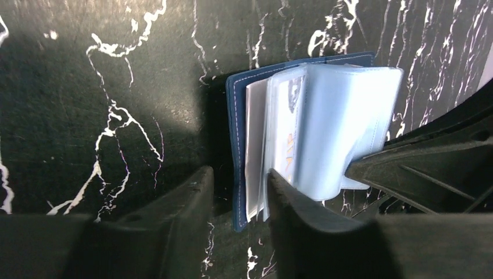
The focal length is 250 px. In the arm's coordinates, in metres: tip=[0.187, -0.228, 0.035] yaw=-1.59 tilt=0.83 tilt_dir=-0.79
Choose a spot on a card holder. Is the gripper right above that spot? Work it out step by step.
Card holder: pixel (240, 79)
Spot straight below the gripper: (237, 171)
Gap right in the picture ≈ 0.003 m
Gap up in the picture ≈ 0.053 m
Picture right, in the arm's axes = (cos(yaw), sin(yaw)) = (cos(-1.59), sin(-1.59)) = (-0.019, -1.000)
Picture up, in the arm's axes = (-sin(yaw), cos(yaw)) = (1.000, -0.019)
Move = gap right * picture right + gap up * picture up = 0.003 * (-0.019, -1.000) + 0.053 * (1.000, -0.019) = (0.053, -0.004) m
Goal = tip + move = (0.187, -0.228) + (0.053, -0.004) = (0.240, -0.232) m
Distance to move = sqrt(0.053^2 + (-0.004)^2) = 0.053 m
Lined up (within 0.02 m)? 0.053 >= 0.02, so no
